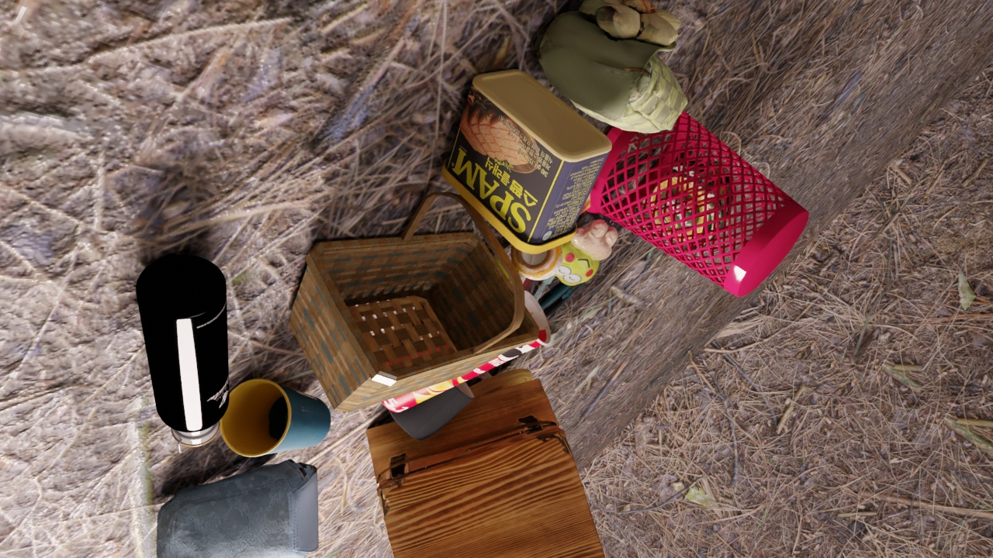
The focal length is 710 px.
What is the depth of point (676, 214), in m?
1.017
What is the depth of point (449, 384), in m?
0.834
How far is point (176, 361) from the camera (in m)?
0.572
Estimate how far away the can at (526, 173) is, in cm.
64.0
